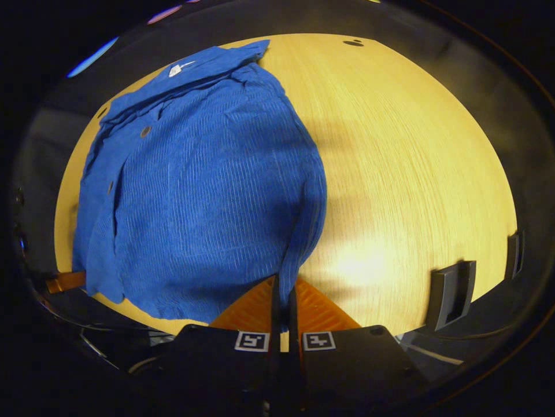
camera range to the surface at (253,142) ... 15 centimetres
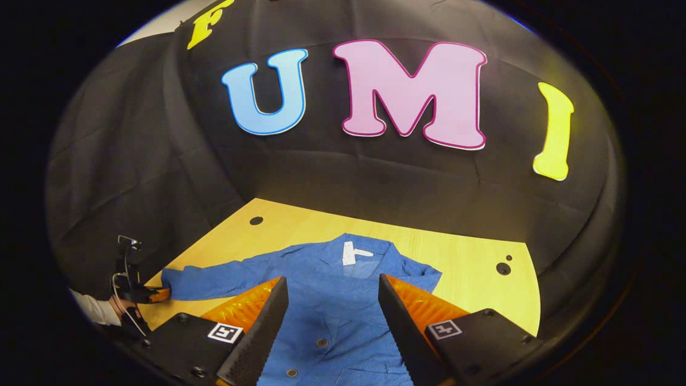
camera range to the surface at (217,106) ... 52 centimetres
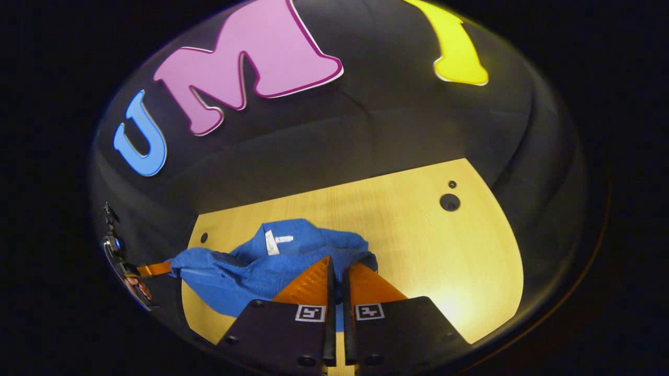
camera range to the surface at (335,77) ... 21 centimetres
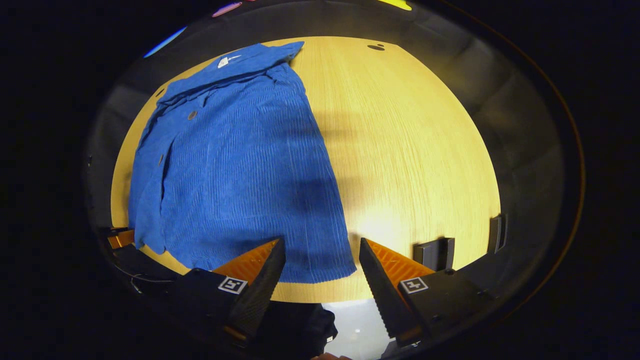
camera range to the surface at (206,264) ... 13 centimetres
